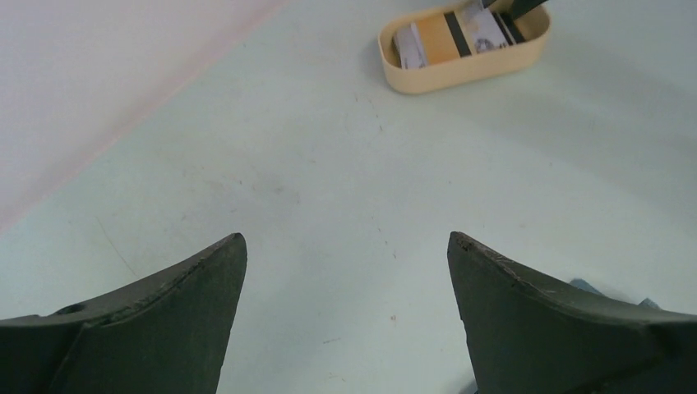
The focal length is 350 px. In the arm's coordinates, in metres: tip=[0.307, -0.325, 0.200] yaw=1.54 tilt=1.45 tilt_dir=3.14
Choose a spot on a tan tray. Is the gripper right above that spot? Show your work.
Tan tray: at (504, 61)
Spot straight below the gripper: (392, 331)
Gap right in the picture ≈ 0.144 m
Gap up in the picture ≈ 0.269 m
Picture right, in the arm's axes = (cos(yaw), sin(yaw)) = (cos(1.54), sin(1.54)) = (0.031, 1.000)
Picture up, in the arm's axes = (-sin(yaw), cos(yaw)) = (-1.000, 0.031)
Move = gap right * picture right + gap up * picture up = 0.144 * (0.031, 1.000) + 0.269 * (-1.000, 0.031) = (-0.265, 0.152) m
Target = tip + move = (0.307, -0.325) + (-0.265, 0.152) = (0.042, -0.173) m
Length of the move = sqrt((-0.265)^2 + 0.152^2) = 0.305 m
Lined up (within 0.02 m)? 0.305 >= 0.02, so no
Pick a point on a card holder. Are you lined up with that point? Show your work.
Card holder: at (460, 57)
Spot straight below the gripper: (392, 331)
Gap right in the picture ≈ 0.099 m
Gap up in the picture ≈ 0.277 m
Picture right, in the arm's axes = (cos(yaw), sin(yaw)) = (cos(1.54), sin(1.54)) = (0.031, 1.000)
Picture up, in the arm's axes = (-sin(yaw), cos(yaw)) = (-1.000, 0.031)
Move = gap right * picture right + gap up * picture up = 0.099 * (0.031, 1.000) + 0.277 * (-1.000, 0.031) = (-0.274, 0.108) m
Target = tip + move = (0.307, -0.325) + (-0.274, 0.108) = (0.033, -0.217) m
Length of the move = sqrt((-0.274)^2 + 0.108^2) = 0.295 m
Lined up (within 0.02 m)? 0.295 >= 0.02, so no
